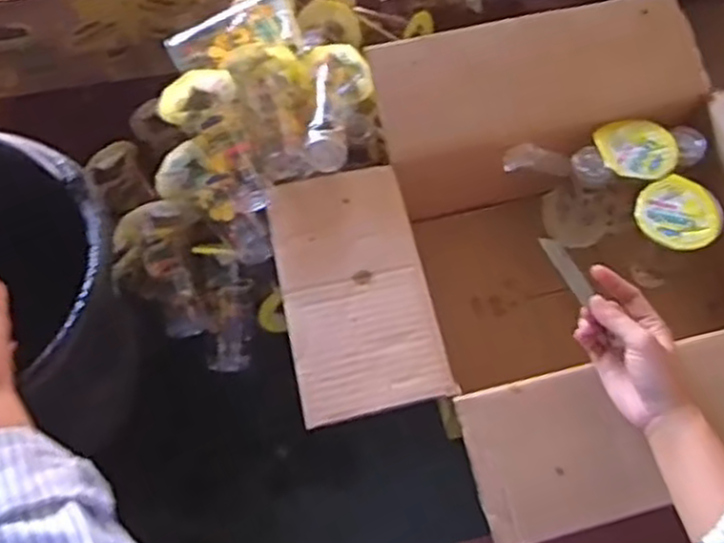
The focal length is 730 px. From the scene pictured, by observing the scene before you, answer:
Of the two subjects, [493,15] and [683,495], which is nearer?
[683,495]

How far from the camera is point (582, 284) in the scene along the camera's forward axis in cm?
56.1

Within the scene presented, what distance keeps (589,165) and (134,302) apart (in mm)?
461

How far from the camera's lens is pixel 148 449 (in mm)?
716

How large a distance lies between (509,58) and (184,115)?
1.135ft

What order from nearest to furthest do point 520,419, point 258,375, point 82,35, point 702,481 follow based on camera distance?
point 702,481
point 520,419
point 258,375
point 82,35

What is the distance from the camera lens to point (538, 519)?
0.555 meters

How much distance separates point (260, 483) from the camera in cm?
71.6

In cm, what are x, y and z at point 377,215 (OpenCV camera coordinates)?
(1.5, -5.2, 66.0)

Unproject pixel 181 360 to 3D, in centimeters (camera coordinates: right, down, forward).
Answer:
(-17.3, 8.5, 73.1)

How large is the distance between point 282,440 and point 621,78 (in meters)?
0.507

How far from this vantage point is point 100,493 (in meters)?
0.430

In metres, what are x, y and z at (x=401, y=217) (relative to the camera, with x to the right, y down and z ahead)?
(0.037, -0.050, 0.660)

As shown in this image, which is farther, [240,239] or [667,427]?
[240,239]

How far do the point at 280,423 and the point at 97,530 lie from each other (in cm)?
33.1

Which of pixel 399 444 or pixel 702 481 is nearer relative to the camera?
pixel 702 481

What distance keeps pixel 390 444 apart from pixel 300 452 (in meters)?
0.086

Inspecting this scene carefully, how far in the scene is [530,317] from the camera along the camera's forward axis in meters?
0.746

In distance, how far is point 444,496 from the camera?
70.1 cm

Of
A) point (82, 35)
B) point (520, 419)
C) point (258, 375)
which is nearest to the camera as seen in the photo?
point (520, 419)

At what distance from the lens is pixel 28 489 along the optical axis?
0.394m

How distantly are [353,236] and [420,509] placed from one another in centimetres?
26.7

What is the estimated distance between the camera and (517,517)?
0.555m
